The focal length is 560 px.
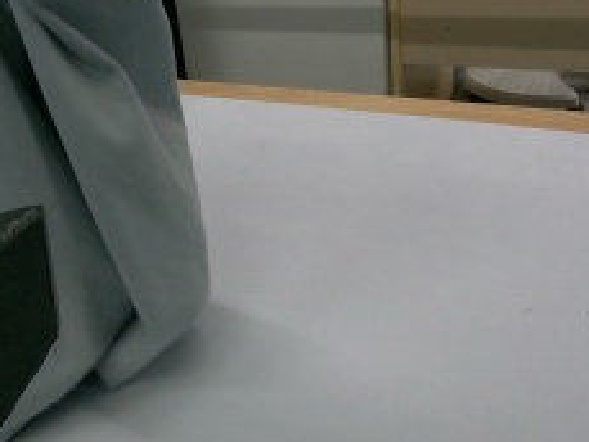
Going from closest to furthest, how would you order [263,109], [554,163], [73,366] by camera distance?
[73,366] → [554,163] → [263,109]

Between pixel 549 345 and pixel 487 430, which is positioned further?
pixel 549 345

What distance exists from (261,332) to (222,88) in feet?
1.382

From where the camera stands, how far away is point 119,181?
21.1 centimetres

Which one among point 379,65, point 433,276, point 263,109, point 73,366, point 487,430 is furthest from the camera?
point 379,65

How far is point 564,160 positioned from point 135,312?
0.304 meters

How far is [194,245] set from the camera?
23.9 centimetres

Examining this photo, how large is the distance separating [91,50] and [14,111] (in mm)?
39

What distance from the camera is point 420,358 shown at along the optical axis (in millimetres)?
255

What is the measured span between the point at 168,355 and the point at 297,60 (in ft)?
5.027

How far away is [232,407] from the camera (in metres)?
0.242

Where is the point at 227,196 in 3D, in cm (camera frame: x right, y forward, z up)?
(-4.9, 40.3, 1.8)

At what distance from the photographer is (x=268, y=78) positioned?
1773mm

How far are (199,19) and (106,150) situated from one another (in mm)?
1721

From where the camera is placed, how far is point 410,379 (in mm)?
245

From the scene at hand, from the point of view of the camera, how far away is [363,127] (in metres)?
0.481

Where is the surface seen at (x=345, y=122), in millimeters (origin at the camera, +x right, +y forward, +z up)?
(45, 496, 89)

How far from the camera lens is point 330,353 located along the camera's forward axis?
10.33 inches

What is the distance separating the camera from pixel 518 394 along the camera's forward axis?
233mm

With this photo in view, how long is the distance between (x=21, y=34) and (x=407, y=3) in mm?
1432

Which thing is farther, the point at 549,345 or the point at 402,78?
the point at 402,78

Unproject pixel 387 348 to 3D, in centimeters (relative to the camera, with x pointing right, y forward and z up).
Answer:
(4.2, 26.2, -5.8)

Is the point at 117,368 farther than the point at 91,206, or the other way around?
the point at 117,368
